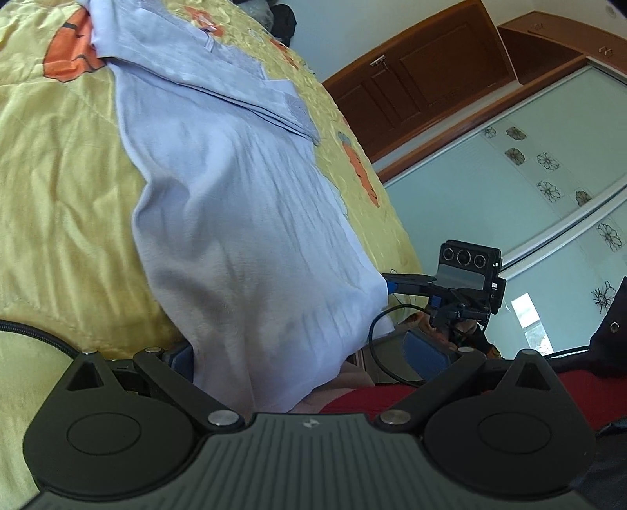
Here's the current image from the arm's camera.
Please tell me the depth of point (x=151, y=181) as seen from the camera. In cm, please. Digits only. 14.6
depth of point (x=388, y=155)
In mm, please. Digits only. 2562
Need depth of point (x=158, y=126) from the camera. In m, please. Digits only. 0.173
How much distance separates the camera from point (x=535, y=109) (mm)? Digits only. 1024
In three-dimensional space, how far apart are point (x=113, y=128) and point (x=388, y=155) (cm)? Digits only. 272.3
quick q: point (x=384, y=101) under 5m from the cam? yes
